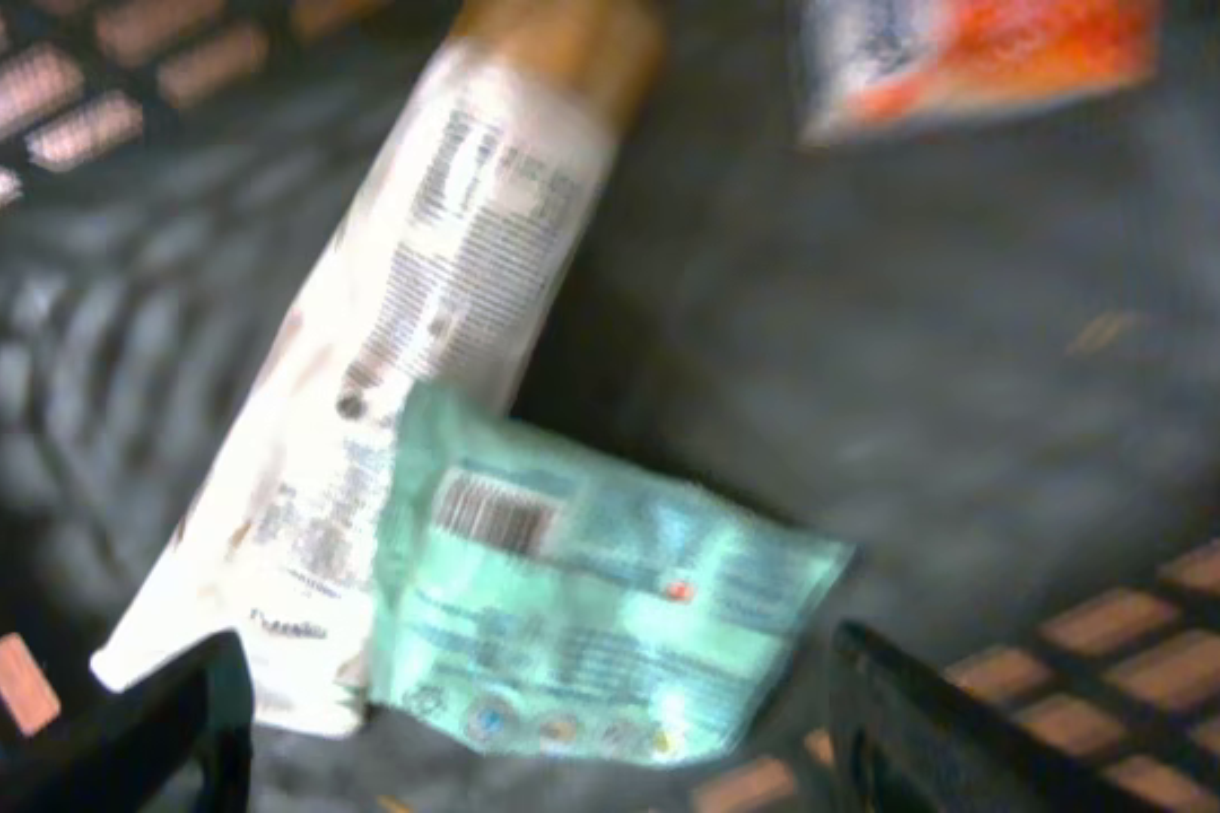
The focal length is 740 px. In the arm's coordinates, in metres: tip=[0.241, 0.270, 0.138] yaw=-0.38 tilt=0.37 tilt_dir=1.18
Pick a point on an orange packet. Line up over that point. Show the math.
Orange packet: pixel (918, 59)
Spot straight below the gripper: (536, 532)
Offset right in the picture ≈ 0.093 m
Offset up in the picture ≈ 0.112 m
Picture right, in the arm's axes = (cos(yaw), sin(yaw)) = (cos(-0.38), sin(-0.38)) = (0.929, -0.371)
Picture up, in the arm's axes = (-sin(yaw), cos(yaw)) = (0.371, 0.929)
Move = offset right × picture right + offset up × picture up = 0.093 × (0.929, -0.371) + 0.112 × (0.371, 0.929) = (0.128, 0.070) m
New position = tip + move = (0.241, 0.270) + (0.128, 0.070) = (0.369, 0.340) m
Distance to move = √(0.128² + 0.070²) = 0.146 m
Lined up to begin with (within 0.02 m)? 0.146 ≥ 0.02, so no
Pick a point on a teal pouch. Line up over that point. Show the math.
Teal pouch: pixel (597, 599)
Spot straight below the gripper: (536, 532)
Offset right in the picture ≈ 0.015 m
Offset up in the picture ≈ -0.019 m
Picture right, in the arm's axes = (cos(yaw), sin(yaw)) = (cos(-0.38), sin(-0.38)) = (0.929, -0.371)
Picture up, in the arm's axes = (-sin(yaw), cos(yaw)) = (0.371, 0.929)
Move = offset right × picture right + offset up × picture up = 0.015 × (0.929, -0.371) + (-0.019) × (0.371, 0.929) = (0.007, -0.023) m
New position = tip + move = (0.241, 0.270) + (0.007, -0.023) = (0.248, 0.247) m
Distance to move = √(0.007² + (-0.023)²) = 0.024 m
Lined up to begin with (within 0.02 m)? 0.024 ≥ 0.02, so no
